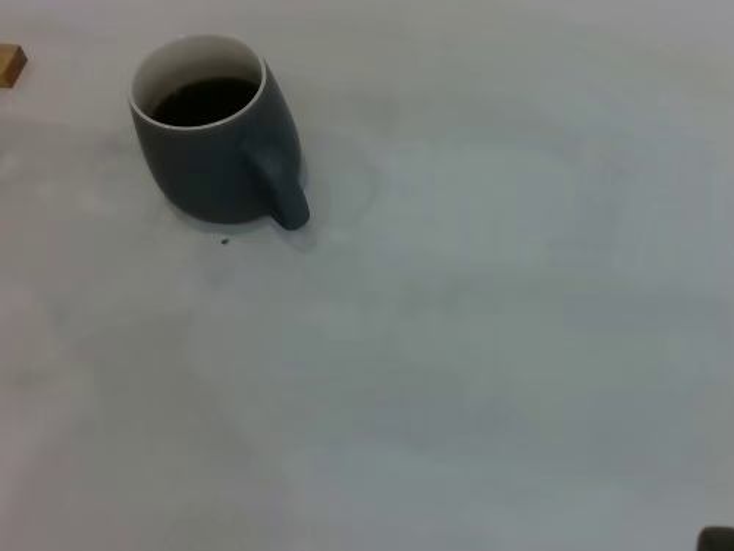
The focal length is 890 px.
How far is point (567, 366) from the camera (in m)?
0.54
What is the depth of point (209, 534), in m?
0.48
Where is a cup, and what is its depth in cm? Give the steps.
Location: (213, 153)
Edge pixels: (145, 160), (291, 118)
Size in pixels = √((291 - 145)² + (160 - 118)²) = 152 px
Real size ≈ 9.1 cm
Distance from the camera = focal length × real size / size in pixels = 890 × 9.1 / 152 = 53.3 cm
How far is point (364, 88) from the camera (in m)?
0.65
